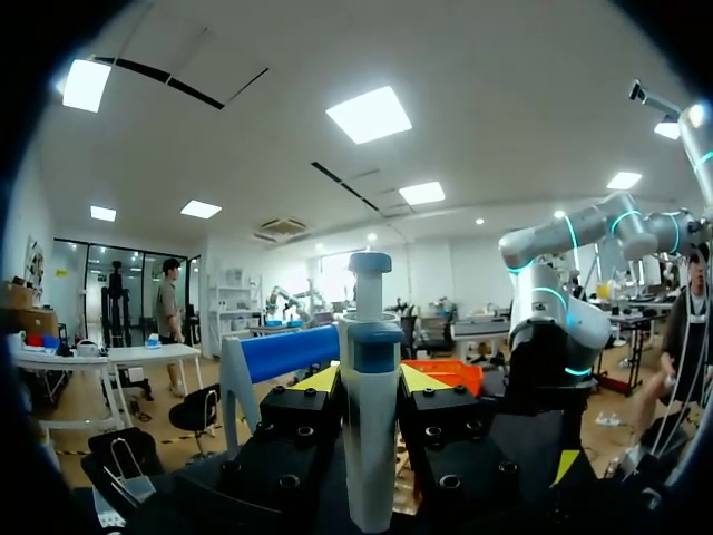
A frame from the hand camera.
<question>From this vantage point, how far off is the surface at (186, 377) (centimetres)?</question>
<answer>Close to 255cm.</answer>
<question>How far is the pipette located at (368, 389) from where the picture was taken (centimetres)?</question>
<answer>8cm or so.</answer>
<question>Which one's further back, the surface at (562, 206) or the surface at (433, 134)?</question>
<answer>I'd go with the surface at (562, 206).</answer>
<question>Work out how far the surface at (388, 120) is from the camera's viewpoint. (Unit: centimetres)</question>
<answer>The surface at (388, 120) sits about 174cm away.</answer>
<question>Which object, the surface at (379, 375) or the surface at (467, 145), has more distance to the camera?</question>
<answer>The surface at (467, 145) sits farther back.</answer>
